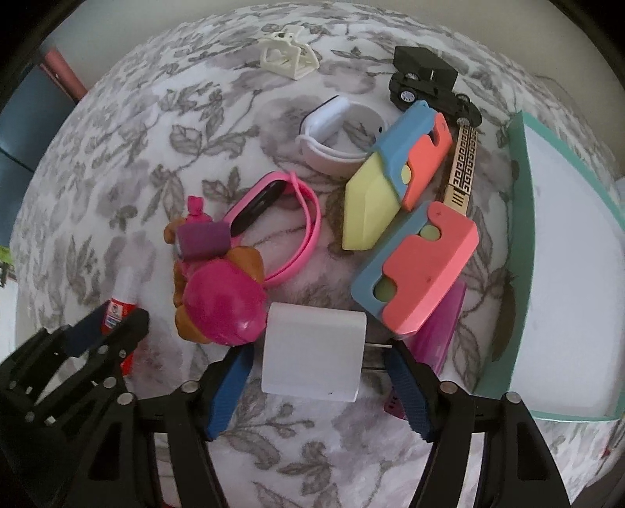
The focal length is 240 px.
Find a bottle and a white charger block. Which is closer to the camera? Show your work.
Bottle: at (124, 299), depth ≈ 12.2 cm
White charger block: at (313, 348), depth ≈ 9.6 cm
Comparison: 9.6 < 12.2
Closer to the camera: white charger block
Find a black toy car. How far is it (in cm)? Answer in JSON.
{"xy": [406, 88], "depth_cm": 12.3}
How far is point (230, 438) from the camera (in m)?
0.113
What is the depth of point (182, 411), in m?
0.059
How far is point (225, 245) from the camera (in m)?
0.098
